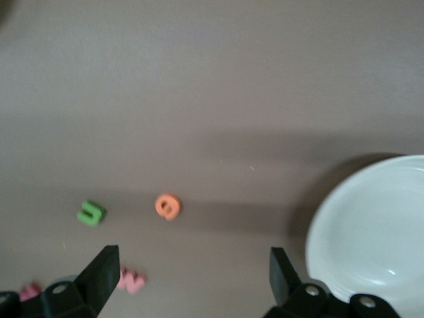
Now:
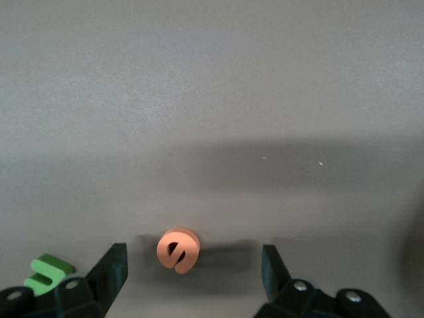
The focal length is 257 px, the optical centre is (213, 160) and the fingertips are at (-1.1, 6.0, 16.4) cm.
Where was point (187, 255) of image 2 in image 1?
[172, 210]
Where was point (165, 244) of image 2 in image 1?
[159, 201]
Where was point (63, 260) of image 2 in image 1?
[99, 204]
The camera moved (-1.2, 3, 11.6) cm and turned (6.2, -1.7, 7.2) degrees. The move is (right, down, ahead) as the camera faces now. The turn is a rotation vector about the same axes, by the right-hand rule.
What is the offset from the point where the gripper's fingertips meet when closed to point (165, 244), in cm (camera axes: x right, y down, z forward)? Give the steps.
Match in image 1: (159, 201)
Lens distortion: small
With the camera's turn undone = (159, 201) rotated by (-6.2, 1.7, -7.2) degrees = (173, 236)
Parallax in x = 173 - 165 = 8 px, too small to triangulate
Depth by eye ≈ 15.7 cm
Right of the camera = (x - centre x) * depth / focal length = (165 - 213) * 15.7 / 257 = -2.9 cm
Down from the camera = (y - centre y) * depth / focal length = (244 - 160) * 15.7 / 257 = 5.1 cm
Offset = (right, down, depth) - fingertips = (-2.9, 5.1, 15.7) - (-1.1, 6.0, 16.4) = (-1.8, -0.9, -0.7) cm
If I closed now, would that point be between the fingertips? yes
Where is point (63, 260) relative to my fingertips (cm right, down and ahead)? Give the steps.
Match in image 1: (99, 204)
Lens distortion: small
With the camera's turn undone = (99, 204) rotated by (-6.2, 1.7, -7.2) degrees = (113, 246)
Parallax in x = 113 - 63 = 50 px
Pixels from centre = 113 - 213 = -100 px
Depth = (focal length * move right - pixels from centre * move ahead) / parallax = (257 * (-1.2) - (-100) * 11.6) / 50 = (-308.4 - (-1160)) / 50 = 851.6 / 50 = 17.0 cm
Right of the camera ≈ -10.1 cm
Down from the camera ≈ 6.7 cm
Offset = (right, down, depth) - fingertips = (-10.1, 6.7, 17.0) - (-1.1, 6.0, 16.4) = (-9.0, 0.7, 0.6) cm
If I closed now, would that point be between the fingertips? no
